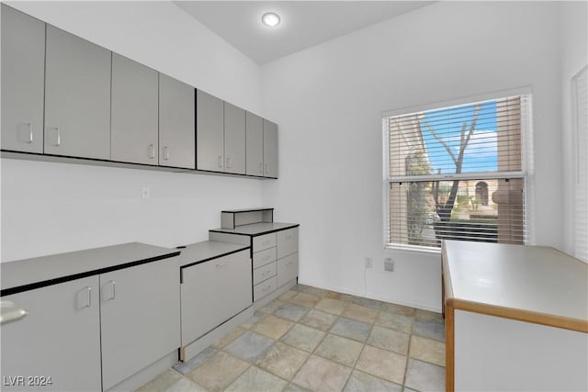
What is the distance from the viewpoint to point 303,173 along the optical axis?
3311 millimetres

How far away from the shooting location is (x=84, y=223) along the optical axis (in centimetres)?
182

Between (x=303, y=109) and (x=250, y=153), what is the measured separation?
0.98 meters

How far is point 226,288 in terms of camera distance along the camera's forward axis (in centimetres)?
222

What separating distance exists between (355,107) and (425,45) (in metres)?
0.91

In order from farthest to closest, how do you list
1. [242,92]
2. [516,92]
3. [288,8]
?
[242,92] > [288,8] > [516,92]

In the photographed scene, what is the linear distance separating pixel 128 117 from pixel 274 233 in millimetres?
1768

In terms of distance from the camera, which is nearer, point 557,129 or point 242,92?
point 557,129

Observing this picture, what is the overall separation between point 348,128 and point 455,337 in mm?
2386

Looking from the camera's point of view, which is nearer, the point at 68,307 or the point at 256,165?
the point at 68,307

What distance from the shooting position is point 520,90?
215 centimetres

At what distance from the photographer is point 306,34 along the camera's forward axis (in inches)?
119

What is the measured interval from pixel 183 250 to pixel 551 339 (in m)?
2.49

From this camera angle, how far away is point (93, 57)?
1.61m

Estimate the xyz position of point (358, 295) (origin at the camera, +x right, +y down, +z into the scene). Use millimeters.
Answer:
(773, 1185, 2959)

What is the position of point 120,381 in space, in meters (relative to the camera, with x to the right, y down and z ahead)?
(-1.04, 1.12, 1.49)

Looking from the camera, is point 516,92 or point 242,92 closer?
point 516,92

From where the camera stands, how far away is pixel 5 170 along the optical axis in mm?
1513

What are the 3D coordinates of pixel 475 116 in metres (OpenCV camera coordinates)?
(1.74, -0.77, 2.38)

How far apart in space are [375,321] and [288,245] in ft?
4.21

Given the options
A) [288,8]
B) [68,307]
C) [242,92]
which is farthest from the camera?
[242,92]

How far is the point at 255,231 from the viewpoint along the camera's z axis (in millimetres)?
2719

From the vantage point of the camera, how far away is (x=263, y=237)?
8.86 ft
